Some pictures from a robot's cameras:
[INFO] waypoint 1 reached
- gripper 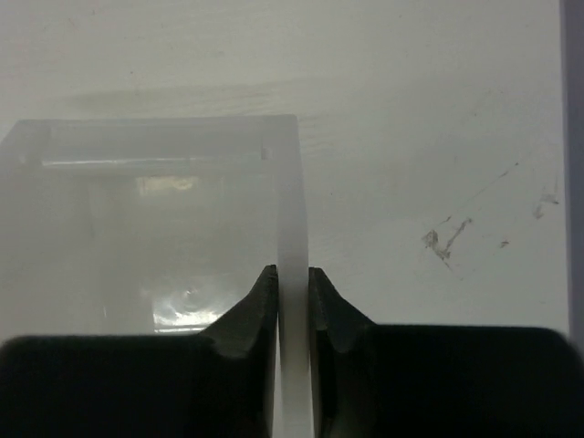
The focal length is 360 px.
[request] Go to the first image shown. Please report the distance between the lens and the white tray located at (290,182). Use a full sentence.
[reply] Measured from the camera, the white tray located at (290,182) is 201 mm away.
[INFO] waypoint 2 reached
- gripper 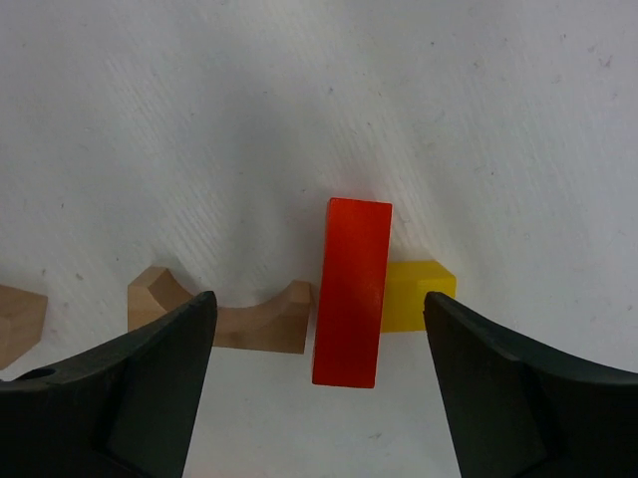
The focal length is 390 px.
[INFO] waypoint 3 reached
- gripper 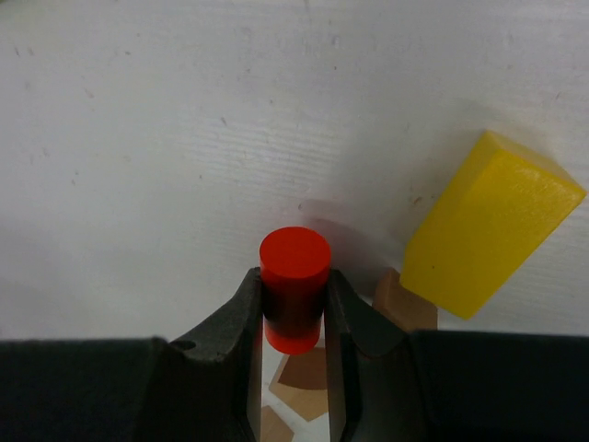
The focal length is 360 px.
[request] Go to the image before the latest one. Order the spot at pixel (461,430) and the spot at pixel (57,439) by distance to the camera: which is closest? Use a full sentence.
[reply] From the camera's viewpoint, the closer of the spot at pixel (461,430) and the spot at pixel (57,439) is the spot at pixel (57,439).
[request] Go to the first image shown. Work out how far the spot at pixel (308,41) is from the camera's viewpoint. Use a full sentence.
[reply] Along the camera's viewing axis, the spot at pixel (308,41) is 190 mm out.
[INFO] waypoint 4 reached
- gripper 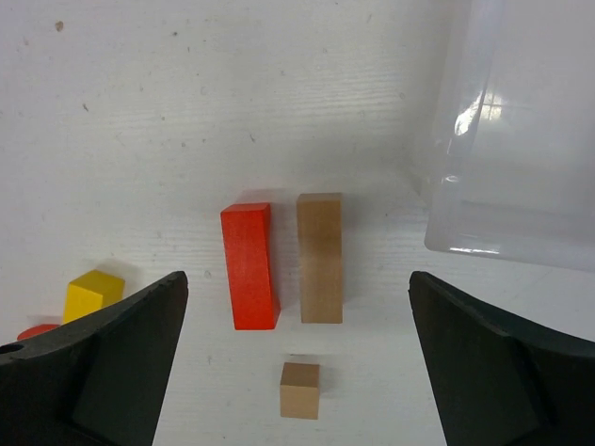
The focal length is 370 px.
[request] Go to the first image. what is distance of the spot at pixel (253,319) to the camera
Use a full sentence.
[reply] From where the picture was taken, the spot at pixel (253,319) is about 90 mm away.
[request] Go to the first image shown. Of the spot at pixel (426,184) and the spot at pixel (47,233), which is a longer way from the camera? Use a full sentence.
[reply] Comparing the spot at pixel (426,184) with the spot at pixel (47,233), the object at greater depth is the spot at pixel (426,184).
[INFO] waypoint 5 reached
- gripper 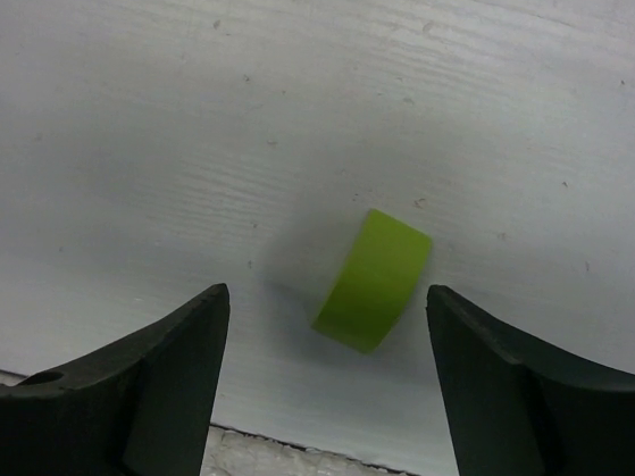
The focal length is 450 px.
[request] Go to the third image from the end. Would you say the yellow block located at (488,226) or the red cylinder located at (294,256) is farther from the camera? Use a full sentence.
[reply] Ranking the yellow block located at (488,226) and the red cylinder located at (294,256) by depth, the farther comes out as the red cylinder.
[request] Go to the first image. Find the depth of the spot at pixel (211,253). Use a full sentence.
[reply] The spot at pixel (211,253) lies at roughly 201 mm from the camera.
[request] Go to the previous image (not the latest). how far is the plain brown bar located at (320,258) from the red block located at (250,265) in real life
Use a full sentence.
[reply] The direct distance between the red block located at (250,265) and the plain brown bar located at (320,258) works out to 40 mm.
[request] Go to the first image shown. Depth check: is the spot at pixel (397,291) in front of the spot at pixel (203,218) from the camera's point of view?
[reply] Nope
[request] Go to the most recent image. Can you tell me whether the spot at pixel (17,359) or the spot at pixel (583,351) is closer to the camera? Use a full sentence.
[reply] The nearer to the camera, of the spot at pixel (17,359) and the spot at pixel (583,351), is the spot at pixel (583,351).
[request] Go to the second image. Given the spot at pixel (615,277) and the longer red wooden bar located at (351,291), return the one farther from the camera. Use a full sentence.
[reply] Of the spot at pixel (615,277) and the longer red wooden bar located at (351,291), the one farther from the camera is the spot at pixel (615,277).
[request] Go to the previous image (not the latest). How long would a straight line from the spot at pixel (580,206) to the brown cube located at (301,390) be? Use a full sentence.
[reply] The spot at pixel (580,206) and the brown cube located at (301,390) sit about 199 mm from each other.
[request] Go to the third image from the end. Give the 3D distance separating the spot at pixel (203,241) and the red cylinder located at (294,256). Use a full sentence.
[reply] The 3D distance between the spot at pixel (203,241) and the red cylinder located at (294,256) comes to 58 mm.
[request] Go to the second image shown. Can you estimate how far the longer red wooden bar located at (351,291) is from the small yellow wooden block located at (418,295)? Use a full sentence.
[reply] The distance from the small yellow wooden block located at (418,295) to the longer red wooden bar located at (351,291) is 33 mm.
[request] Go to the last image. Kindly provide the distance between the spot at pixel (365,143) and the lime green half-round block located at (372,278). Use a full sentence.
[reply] Measured point to point, the spot at pixel (365,143) and the lime green half-round block located at (372,278) are 48 mm apart.
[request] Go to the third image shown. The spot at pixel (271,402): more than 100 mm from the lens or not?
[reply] Yep
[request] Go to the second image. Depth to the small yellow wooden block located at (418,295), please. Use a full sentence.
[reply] The estimated depth of the small yellow wooden block located at (418,295) from the camera is 166 mm.
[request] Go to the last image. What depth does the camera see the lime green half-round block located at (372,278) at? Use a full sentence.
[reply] The depth of the lime green half-round block located at (372,278) is 156 mm.
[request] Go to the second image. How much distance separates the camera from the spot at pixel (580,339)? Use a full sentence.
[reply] The distance from the camera to the spot at pixel (580,339) comes out to 204 mm.
